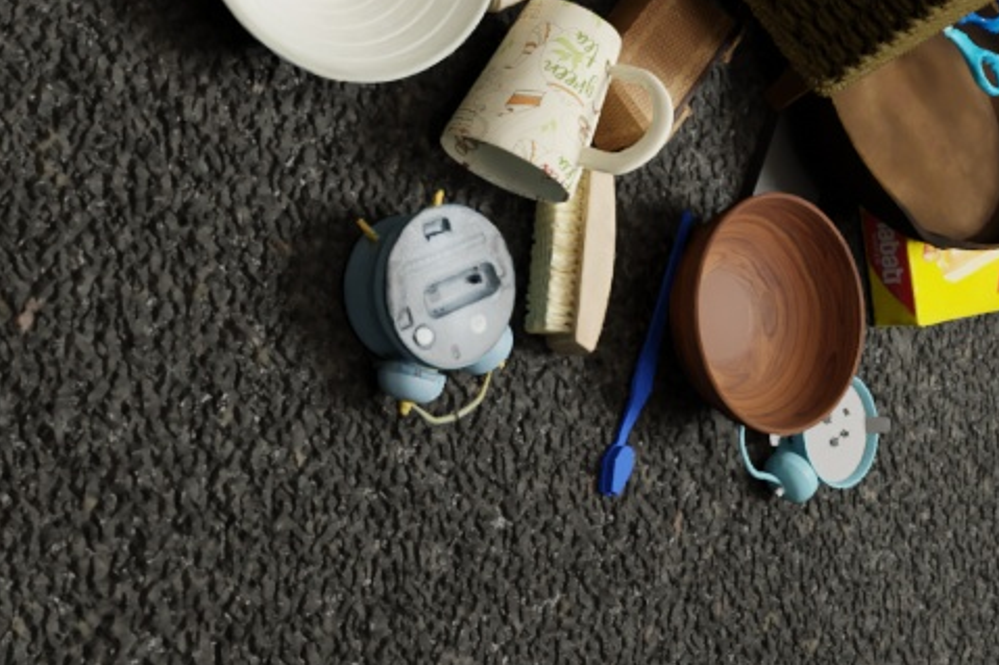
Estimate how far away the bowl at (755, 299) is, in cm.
119.0
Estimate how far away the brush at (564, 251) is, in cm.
111.7
